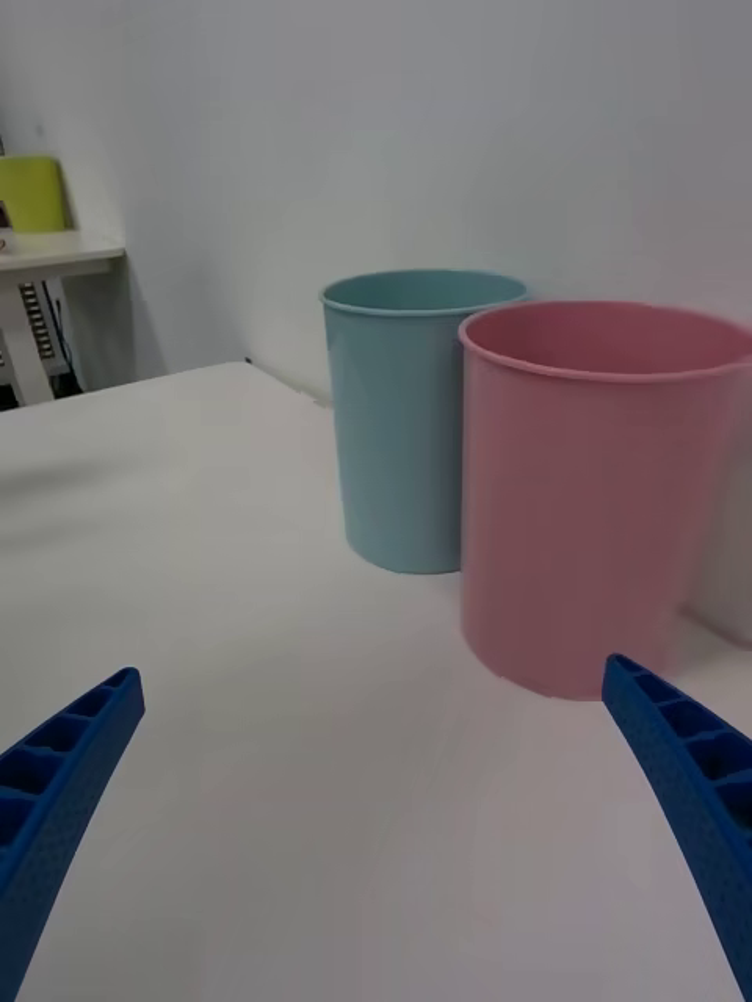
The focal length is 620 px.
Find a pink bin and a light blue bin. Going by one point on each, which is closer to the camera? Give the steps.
Pink bin: pixel (588, 475), depth ~ 32.2 cm
Light blue bin: pixel (395, 360), depth ~ 42.8 cm
Depths: 32.2 < 42.8
Closer: pink bin
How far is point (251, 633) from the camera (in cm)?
46.9
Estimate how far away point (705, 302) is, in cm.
38.9
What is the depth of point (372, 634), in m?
0.462
